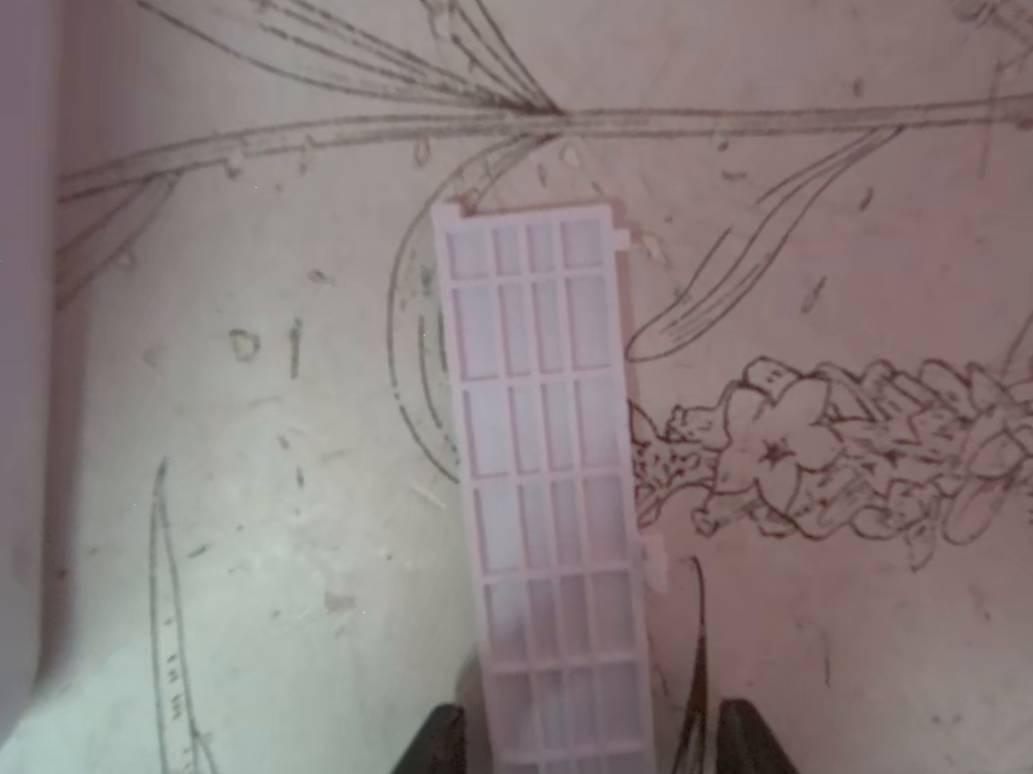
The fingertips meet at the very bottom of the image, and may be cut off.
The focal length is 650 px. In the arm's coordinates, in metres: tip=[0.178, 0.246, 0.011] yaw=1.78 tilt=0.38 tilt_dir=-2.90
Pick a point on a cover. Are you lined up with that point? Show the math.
Cover: pixel (554, 528)
Spot straight below the gripper: (595, 729)
Gap right in the image: about -0.007 m
Gap up in the image: about 0.030 m
Image right, in the arm's axes = (cos(yaw), sin(yaw)) = (cos(1.78), sin(1.78)) = (-0.208, 0.978)
Image up, in the arm's axes = (-sin(yaw), cos(yaw)) = (-0.978, -0.208)
Move = gap right * image right + gap up * image up = -0.007 * (-0.208, 0.978) + 0.030 * (-0.978, -0.208) = (-0.028, -0.013) m
Target = tip + move = (0.178, 0.246) + (-0.028, -0.013) = (0.150, 0.233) m
Length of the move = sqrt((-0.028)^2 + (-0.013)^2) = 0.031 m
Lined up (within 0.02 m)? 0.031 >= 0.02, so no
